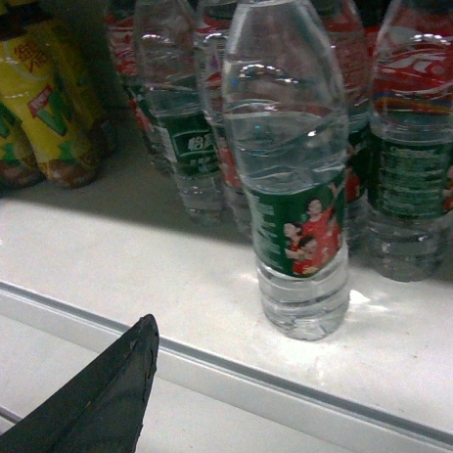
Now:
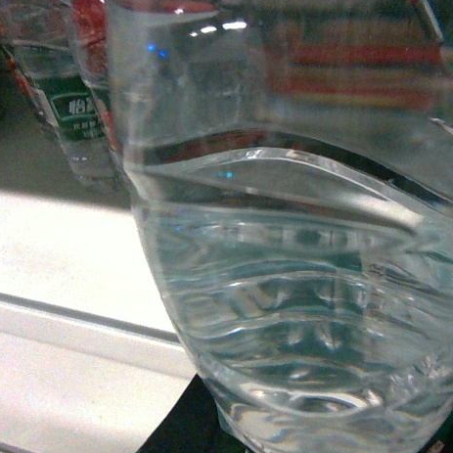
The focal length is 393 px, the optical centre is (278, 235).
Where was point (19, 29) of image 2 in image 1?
[150, 73]
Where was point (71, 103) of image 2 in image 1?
[191, 140]
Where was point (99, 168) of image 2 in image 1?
[208, 202]
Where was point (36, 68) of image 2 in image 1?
[162, 109]
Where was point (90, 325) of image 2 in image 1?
[203, 365]
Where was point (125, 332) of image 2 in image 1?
[238, 376]
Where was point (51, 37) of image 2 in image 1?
[178, 78]
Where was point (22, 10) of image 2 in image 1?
[156, 54]
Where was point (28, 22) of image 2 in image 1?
[161, 65]
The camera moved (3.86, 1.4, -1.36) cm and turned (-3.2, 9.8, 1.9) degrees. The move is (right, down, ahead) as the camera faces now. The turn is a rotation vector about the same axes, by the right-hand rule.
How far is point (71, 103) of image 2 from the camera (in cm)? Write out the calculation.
Same point in image 1: (191, 140)
Lens distortion: small
Corrected for the turn = (191, 140) rotated by (3.2, -9.8, -1.9) degrees = (111, 115)
Shift in x = 111 − 71 = 40 px
Pixels from centre = 111 − 278 = -167 px
Depth = (focal length × move right − pixels from centre × move ahead) ÷ shift = (393 × 3.86 − (-167) × (-1.36)) ÷ 40 = (1516.98 − 227.12) ÷ 40 = 1289.86 ÷ 40 = 32.2 cm
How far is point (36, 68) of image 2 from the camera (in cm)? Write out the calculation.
Same point in image 1: (162, 109)
Lens distortion: small
Corrected for the turn = (162, 109) rotated by (3.2, -9.8, -1.9) degrees = (76, 80)
Shift in x = 76 − 36 = 40 px
Pixels from centre = 76 − 278 = -202 px
Depth = (focal length × move right − pixels from centre × move ahead) ÷ shift = (393 × 3.86 − (-202) × (-1.36)) ÷ 40 = (1516.98 − 274.72) ÷ 40 = 1242.26 ÷ 40 = 31.1 cm
